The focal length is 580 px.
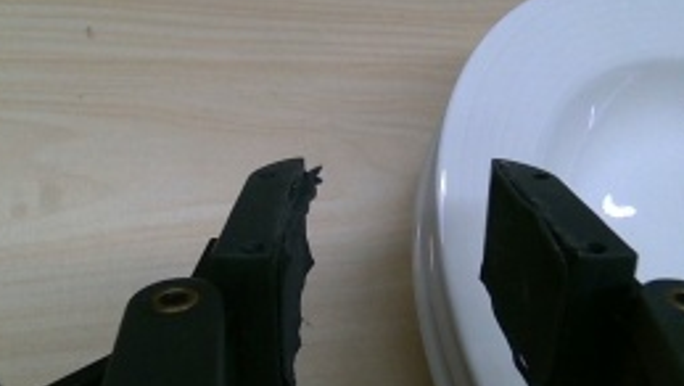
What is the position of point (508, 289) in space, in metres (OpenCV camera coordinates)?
(0.026, 0.015, 0.091)

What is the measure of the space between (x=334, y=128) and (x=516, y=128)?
68mm

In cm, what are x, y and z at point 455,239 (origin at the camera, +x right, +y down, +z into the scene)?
(2.8, 1.1, 14.1)

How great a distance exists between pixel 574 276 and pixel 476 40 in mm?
191

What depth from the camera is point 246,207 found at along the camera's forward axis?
90mm

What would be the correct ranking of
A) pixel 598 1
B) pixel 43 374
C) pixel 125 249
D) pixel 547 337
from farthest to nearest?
pixel 598 1
pixel 125 249
pixel 43 374
pixel 547 337

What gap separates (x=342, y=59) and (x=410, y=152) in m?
0.048

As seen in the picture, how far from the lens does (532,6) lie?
0.623 feet

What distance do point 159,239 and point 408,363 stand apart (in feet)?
0.272

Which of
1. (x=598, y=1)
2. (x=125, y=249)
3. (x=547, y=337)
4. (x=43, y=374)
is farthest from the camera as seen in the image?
(x=598, y=1)

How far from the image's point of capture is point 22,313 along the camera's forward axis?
0.515 ft

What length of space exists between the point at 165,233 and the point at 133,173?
0.024m

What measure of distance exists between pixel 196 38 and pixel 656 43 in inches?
6.56

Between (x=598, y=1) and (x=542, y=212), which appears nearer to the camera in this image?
(x=542, y=212)

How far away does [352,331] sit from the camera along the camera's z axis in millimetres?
170

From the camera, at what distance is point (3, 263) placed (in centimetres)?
16.3

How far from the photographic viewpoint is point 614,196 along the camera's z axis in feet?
0.643

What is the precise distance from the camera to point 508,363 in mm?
121

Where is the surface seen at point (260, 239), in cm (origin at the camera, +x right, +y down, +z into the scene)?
(-1.1, 0.6, 8.1)

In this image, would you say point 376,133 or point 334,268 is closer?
point 334,268

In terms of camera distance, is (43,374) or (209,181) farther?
(209,181)

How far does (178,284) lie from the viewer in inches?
2.98

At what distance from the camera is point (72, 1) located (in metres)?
0.216
